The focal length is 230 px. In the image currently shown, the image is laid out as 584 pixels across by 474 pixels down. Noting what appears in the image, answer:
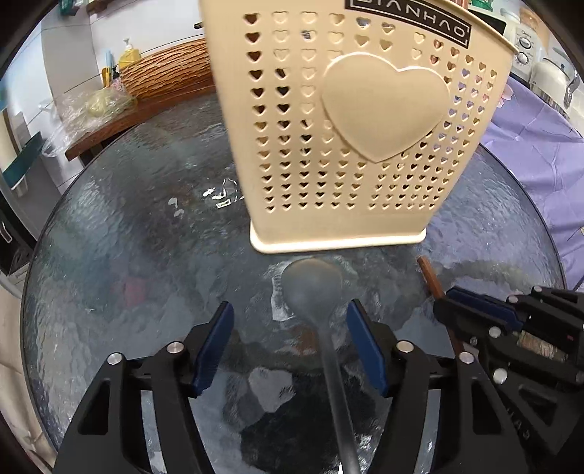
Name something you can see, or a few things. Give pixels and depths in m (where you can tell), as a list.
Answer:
- round glass table (128, 255)
- cream perforated utensil holder (350, 128): 0.078 m
- woven basket (164, 73): 0.384 m
- brown wooden chopstick (429, 279): 0.127 m
- translucent ladle-like spoon (314, 288): 0.136 m

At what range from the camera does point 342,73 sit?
58mm

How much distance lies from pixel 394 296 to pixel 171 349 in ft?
0.42

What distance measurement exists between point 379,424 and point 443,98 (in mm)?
161

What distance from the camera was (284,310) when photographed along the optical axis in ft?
0.42

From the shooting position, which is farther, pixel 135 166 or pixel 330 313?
pixel 135 166

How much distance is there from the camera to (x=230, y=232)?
0.16 meters

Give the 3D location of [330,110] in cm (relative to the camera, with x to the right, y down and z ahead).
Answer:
(1.4, -5.0, 7.1)

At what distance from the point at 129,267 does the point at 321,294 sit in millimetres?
148

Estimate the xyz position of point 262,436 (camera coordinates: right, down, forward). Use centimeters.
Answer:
(-1.5, 10.0, 8.4)

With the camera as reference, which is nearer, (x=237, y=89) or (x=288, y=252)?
(x=237, y=89)

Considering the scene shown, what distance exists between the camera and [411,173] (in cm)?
9.9

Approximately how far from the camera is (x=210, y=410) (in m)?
0.09

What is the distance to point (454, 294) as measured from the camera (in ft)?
0.36

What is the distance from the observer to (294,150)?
8.7 centimetres

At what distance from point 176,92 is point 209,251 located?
22.27 inches

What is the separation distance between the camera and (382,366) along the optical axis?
67 millimetres

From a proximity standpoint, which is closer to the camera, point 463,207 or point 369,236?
point 369,236
